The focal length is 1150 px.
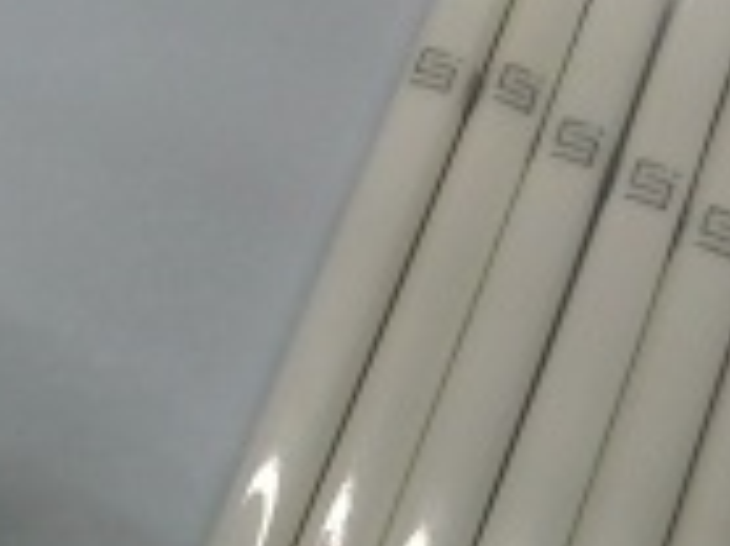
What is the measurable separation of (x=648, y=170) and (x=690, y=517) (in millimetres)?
34

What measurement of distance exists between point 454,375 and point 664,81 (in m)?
0.040

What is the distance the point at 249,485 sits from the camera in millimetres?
98

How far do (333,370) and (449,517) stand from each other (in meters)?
0.017

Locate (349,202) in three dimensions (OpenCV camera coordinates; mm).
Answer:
(-2, -7, 111)

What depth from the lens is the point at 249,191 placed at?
11.8 centimetres

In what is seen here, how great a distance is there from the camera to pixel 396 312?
106 mm

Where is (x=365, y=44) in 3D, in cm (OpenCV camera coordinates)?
(0.0, -2.5, 12.8)

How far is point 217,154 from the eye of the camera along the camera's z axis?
12.0 centimetres

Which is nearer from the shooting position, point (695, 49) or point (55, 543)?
point (55, 543)

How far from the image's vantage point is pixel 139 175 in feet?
0.389

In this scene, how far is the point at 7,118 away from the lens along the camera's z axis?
0.121 metres

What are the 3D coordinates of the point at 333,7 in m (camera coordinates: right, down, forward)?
(-0.004, -0.030, 0.130)

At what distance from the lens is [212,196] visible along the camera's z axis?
118mm

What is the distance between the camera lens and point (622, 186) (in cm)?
11.2

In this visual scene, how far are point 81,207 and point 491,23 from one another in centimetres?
4.7

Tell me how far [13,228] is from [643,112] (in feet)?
0.213

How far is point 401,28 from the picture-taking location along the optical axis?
129 mm

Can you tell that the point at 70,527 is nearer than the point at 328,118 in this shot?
Yes

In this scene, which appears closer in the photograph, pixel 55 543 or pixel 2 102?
pixel 55 543
